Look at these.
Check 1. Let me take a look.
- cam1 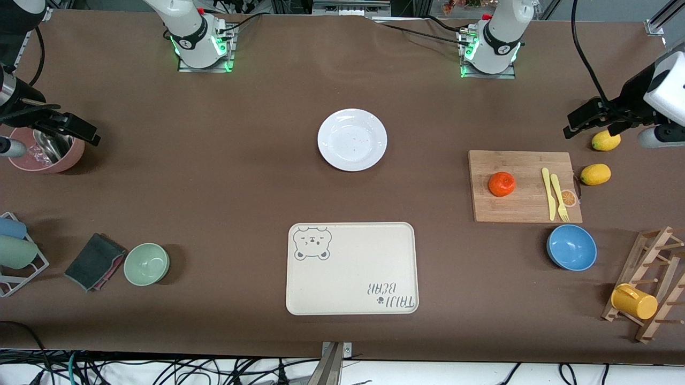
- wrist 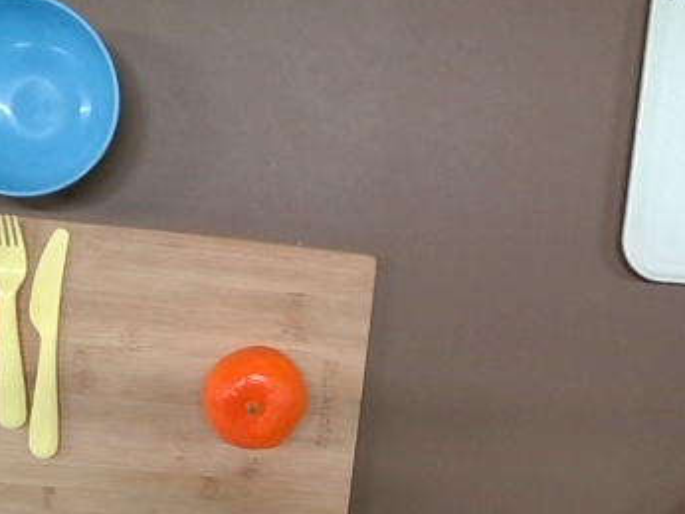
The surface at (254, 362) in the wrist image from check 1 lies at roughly 54 cm from the camera.
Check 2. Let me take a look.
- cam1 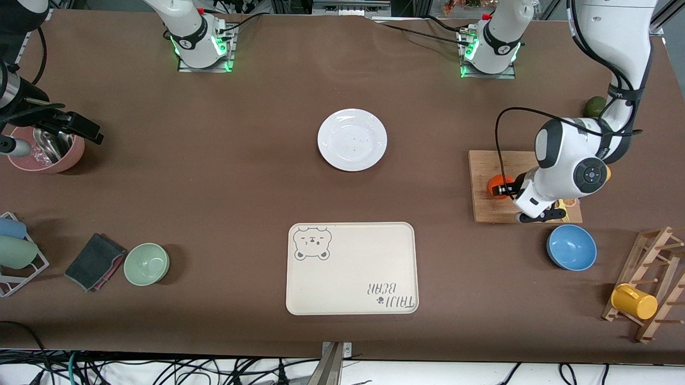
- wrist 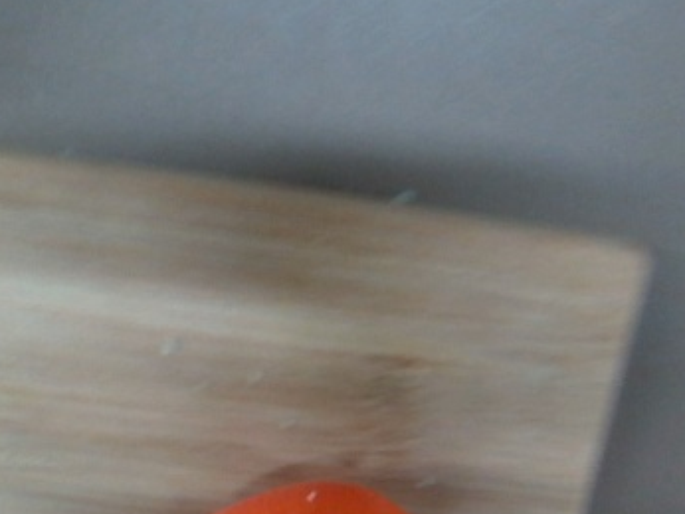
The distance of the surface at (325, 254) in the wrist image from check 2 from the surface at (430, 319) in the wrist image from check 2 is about 3 cm.
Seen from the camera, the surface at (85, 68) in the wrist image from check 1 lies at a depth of 56 cm.
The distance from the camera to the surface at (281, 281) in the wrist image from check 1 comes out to 59 cm.
